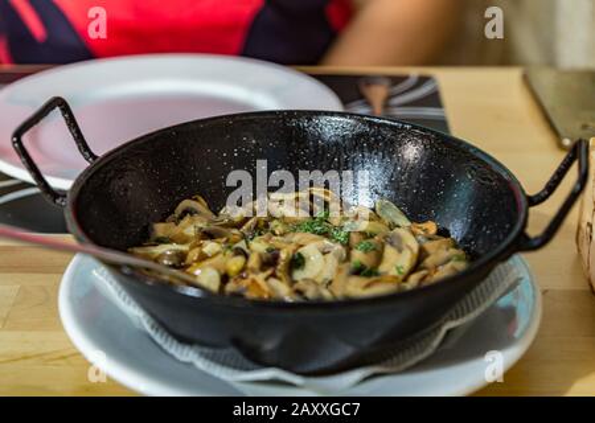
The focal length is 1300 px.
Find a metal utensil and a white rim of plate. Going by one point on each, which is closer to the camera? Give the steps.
Metal utensil: at (376, 91), depth ≈ 93.8 cm
White rim of plate: at (158, 389), depth ≈ 54.9 cm
Comparison: 54.9 < 93.8
Answer: white rim of plate
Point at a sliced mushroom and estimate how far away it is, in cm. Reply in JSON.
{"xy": [370, 286], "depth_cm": 57.3}
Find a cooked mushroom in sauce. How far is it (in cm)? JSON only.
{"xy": [302, 249], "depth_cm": 61.1}
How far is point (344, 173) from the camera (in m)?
0.682
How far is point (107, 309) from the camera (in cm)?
60.5
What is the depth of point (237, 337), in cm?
53.8
